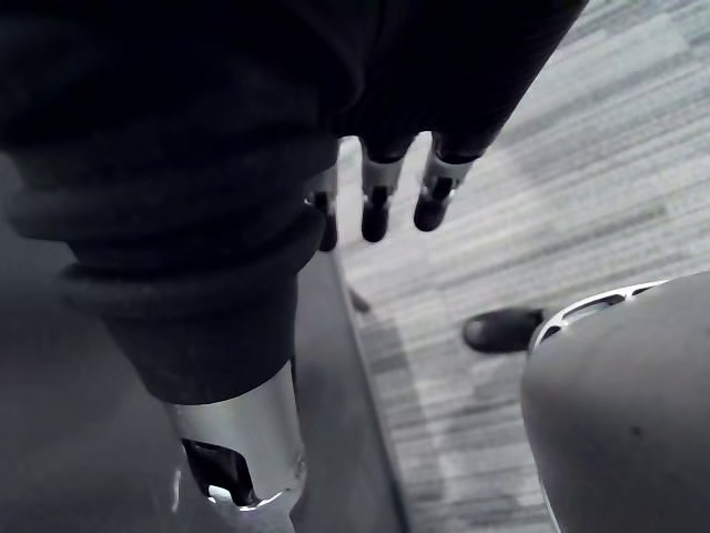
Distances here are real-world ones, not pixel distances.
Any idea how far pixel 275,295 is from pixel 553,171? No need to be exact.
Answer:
649 mm.
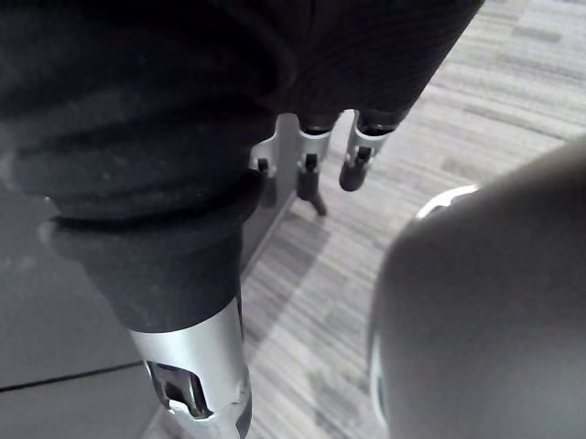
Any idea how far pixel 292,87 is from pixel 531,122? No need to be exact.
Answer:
745 mm.
